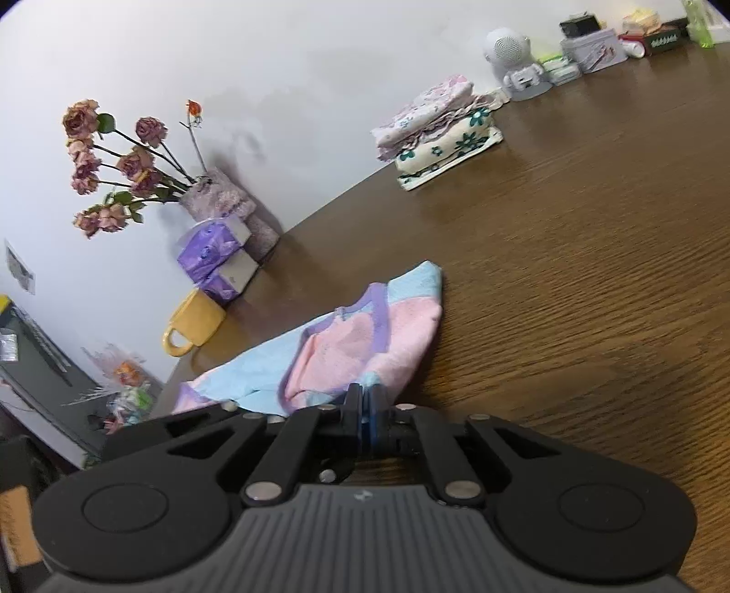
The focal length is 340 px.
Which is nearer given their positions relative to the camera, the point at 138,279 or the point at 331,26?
the point at 331,26

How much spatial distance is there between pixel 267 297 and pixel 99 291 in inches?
49.68

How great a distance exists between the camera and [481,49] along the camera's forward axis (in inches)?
18.04

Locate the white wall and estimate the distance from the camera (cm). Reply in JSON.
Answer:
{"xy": [274, 69], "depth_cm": 55.3}

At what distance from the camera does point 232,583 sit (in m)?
0.03

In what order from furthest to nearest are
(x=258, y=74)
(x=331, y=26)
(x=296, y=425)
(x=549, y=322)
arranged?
(x=258, y=74)
(x=331, y=26)
(x=549, y=322)
(x=296, y=425)

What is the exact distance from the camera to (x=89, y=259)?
108.5 cm

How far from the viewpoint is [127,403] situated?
1.48m

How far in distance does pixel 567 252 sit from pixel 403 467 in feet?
0.55

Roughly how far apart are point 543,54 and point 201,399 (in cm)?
80.2

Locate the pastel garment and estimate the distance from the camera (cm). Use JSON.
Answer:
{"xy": [365, 338], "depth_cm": 24.7}

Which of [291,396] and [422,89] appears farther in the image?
[422,89]

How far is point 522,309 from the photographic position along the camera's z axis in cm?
19.3

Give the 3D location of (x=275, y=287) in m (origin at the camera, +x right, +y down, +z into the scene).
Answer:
(-0.145, -0.035, 0.543)

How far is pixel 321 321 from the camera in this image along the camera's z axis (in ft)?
1.03

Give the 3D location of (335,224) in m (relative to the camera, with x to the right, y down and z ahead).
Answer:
(-0.051, -0.144, 0.570)

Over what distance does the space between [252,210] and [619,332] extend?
2.453ft

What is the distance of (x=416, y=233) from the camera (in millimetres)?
354

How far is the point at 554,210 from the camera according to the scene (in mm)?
232
